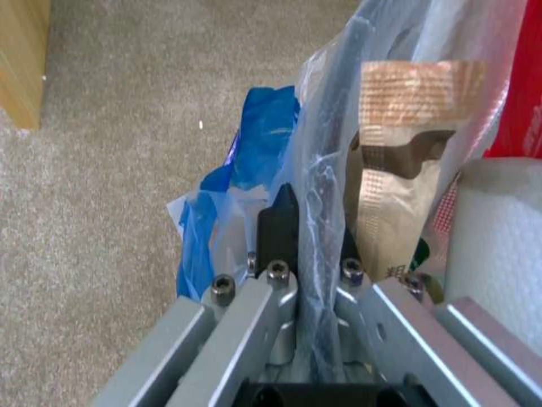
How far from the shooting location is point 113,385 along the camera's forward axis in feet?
0.205

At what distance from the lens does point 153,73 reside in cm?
44.6

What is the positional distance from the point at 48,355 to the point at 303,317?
327 mm

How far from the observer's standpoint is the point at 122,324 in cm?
31.9

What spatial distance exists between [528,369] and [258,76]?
49.2 centimetres

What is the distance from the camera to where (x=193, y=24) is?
0.503 meters

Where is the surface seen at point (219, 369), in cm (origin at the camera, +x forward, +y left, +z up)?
(6.4, 1.2, -2.9)

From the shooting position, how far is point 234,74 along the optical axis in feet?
1.604

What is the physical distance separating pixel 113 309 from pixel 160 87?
0.858ft

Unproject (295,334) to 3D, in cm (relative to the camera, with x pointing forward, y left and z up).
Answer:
(10.4, -1.0, -3.7)

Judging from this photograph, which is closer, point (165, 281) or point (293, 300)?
point (293, 300)

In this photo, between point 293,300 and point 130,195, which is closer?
point 293,300

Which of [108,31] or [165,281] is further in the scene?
[108,31]

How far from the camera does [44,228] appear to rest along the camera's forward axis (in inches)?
13.05

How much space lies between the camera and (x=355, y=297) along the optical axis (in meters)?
0.097

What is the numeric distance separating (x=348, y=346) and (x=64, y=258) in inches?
14.01

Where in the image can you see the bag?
[315,186]

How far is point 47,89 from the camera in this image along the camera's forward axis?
1.282 ft
